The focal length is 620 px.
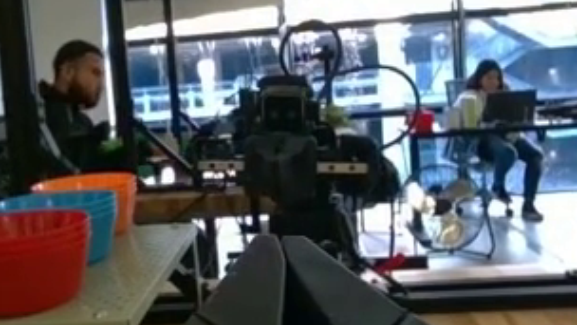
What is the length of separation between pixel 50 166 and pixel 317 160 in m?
0.35

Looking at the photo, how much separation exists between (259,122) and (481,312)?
356 mm

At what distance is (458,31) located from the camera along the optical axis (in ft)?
15.55

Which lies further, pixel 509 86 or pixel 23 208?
pixel 509 86

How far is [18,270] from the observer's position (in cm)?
41.2

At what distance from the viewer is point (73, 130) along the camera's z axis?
1.96 metres

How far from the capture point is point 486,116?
14.325 ft

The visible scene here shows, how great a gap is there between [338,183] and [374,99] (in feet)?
13.37

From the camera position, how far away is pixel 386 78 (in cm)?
462.6

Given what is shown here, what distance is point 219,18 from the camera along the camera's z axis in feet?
15.64

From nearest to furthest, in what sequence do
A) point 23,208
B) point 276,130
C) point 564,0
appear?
point 23,208 → point 276,130 → point 564,0

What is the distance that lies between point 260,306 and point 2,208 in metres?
0.54

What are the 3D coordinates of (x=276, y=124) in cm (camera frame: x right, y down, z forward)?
(-1.4, -3.9, 64.3)

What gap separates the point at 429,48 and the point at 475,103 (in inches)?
25.82

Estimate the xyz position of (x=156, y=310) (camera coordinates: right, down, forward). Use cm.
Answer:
(-17.0, 19.0, 78.1)

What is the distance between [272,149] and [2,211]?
0.26m

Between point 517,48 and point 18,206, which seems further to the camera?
point 517,48

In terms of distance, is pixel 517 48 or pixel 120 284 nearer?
pixel 120 284

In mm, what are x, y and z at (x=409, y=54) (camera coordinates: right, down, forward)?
(890, -813, 4753)

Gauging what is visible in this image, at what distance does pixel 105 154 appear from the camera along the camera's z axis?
1938 millimetres

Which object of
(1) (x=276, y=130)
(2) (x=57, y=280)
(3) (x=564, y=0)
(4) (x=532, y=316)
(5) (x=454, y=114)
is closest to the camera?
(2) (x=57, y=280)

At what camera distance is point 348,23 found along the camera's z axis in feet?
15.62

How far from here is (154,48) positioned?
4509mm
